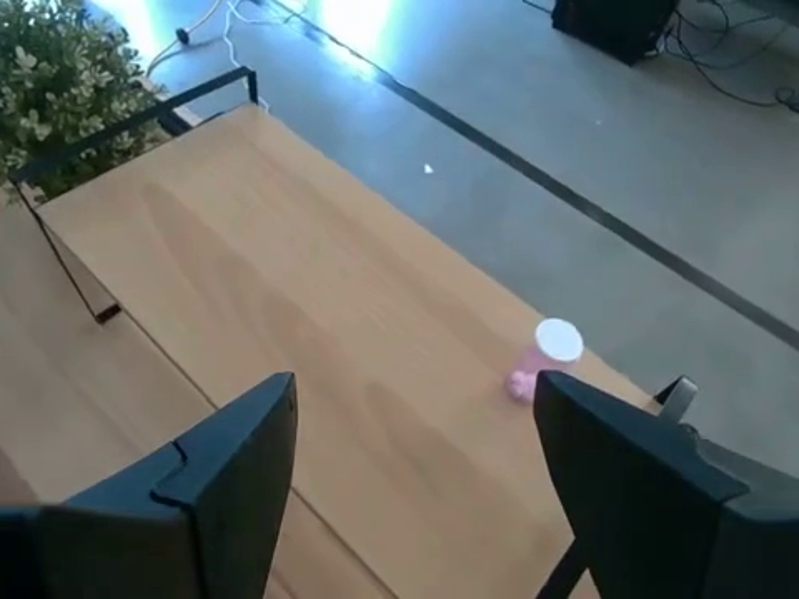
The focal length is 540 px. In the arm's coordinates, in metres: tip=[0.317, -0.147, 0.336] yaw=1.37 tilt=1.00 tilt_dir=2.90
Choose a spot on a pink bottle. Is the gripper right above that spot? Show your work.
Pink bottle: at (556, 348)
Going straight down, the gripper lands at: (368, 575)
Error right in the image ≈ 0.094 m
Error up in the image ≈ 0.099 m
Image right, in the arm's axes = (cos(yaw), sin(yaw)) = (cos(1.37), sin(1.37)) = (0.199, 0.980)
Image up, in the arm's axes = (-sin(yaw), cos(yaw)) = (-0.980, 0.199)
Move = error right × image right + error up × image up = 0.094 × (0.199, 0.980) + 0.099 × (-0.980, 0.199) = (-0.078, 0.112) m
Goal = tip + move = (0.317, -0.147) + (-0.078, 0.112) = (0.239, -0.035) m
Length of the move = √((-0.078)² + 0.112²) = 0.136 m
Lined up (within 0.02 m)? 0.136 ≥ 0.02, so no
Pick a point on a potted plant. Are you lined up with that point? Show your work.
Potted plant: at (27, 74)
Going straight down, the gripper lands at: (368, 575)
Error right in the image ≈ -0.265 m
Error up in the image ≈ 0.328 m
Image right, in the arm's axes = (cos(yaw), sin(yaw)) = (cos(1.37), sin(1.37)) = (0.199, 0.980)
Image up, in the arm's axes = (-sin(yaw), cos(yaw)) = (-0.980, 0.199)
Move = error right × image right + error up × image up = -0.265 × (0.199, 0.980) + 0.328 × (-0.980, 0.199) = (-0.374, -0.194) m
Goal = tip + move = (0.317, -0.147) + (-0.374, -0.194) = (-0.057, -0.341) m
Length of the move = √((-0.374)² + (-0.194)²) = 0.421 m
Lined up (within 0.02 m)? 0.421 ≥ 0.02, so no
